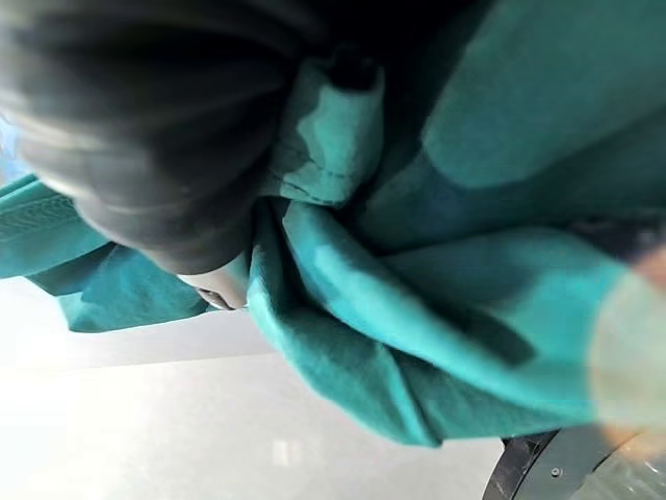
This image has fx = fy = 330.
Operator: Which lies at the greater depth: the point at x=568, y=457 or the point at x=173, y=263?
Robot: Given the point at x=568, y=457 and the point at x=173, y=263, the farther one from the lens is the point at x=568, y=457.
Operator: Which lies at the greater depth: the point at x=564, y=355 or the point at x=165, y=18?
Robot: Given the point at x=564, y=355 and the point at x=165, y=18, the farther one from the lens is the point at x=564, y=355.
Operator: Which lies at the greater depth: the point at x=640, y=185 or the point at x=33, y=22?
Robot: Given the point at x=640, y=185 and the point at x=33, y=22, the farther one from the lens is the point at x=640, y=185.
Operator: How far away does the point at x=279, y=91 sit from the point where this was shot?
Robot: The camera is separated from the point at x=279, y=91 by 2.6 in.
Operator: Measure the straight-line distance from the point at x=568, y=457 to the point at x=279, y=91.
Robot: As the crow flies, the point at x=568, y=457 to the point at x=279, y=91 is 13.2 in.
